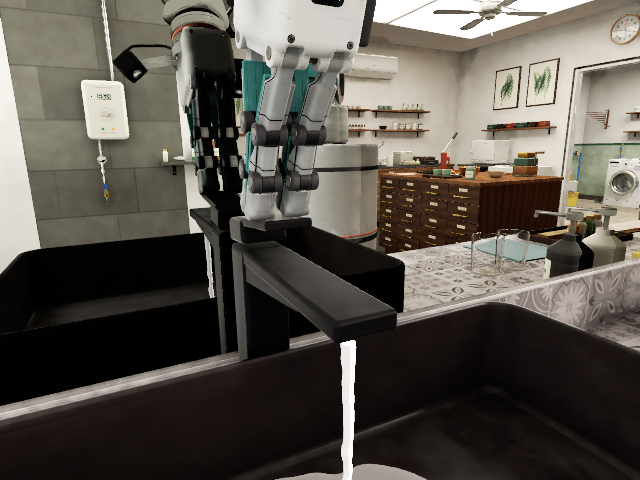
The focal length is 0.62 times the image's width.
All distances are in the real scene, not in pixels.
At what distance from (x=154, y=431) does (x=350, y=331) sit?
0.667ft

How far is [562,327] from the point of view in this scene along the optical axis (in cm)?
39.1

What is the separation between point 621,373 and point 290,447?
297 millimetres

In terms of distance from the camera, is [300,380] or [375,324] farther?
[300,380]

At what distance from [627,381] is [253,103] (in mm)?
381

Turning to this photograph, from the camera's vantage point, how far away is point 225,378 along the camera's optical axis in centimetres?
32.3

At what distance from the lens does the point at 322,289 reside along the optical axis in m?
0.240

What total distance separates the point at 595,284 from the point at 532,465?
43.6 centimetres

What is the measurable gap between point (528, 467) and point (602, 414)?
3.33 inches

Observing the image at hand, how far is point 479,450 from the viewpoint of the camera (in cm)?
37.7

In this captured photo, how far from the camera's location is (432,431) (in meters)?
0.403

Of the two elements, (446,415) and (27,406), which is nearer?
(27,406)

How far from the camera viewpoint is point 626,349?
34.4 cm

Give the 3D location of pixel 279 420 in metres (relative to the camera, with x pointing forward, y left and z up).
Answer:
(0.354, 0.036, -0.159)

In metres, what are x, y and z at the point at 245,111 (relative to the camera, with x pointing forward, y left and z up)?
(0.272, 0.050, 0.087)

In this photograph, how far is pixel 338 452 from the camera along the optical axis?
14.85 inches

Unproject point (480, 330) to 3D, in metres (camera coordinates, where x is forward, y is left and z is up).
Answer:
(0.451, -0.180, -0.101)

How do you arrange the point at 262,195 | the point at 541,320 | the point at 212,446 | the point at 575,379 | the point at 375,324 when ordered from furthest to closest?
the point at 541,320 → the point at 575,379 → the point at 212,446 → the point at 262,195 → the point at 375,324

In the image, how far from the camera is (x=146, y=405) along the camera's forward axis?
0.980ft

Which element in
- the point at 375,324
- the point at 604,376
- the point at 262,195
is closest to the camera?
the point at 375,324

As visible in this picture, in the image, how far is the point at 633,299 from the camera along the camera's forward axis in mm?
741

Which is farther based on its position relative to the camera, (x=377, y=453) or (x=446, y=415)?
(x=446, y=415)

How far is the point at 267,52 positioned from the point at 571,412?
422mm
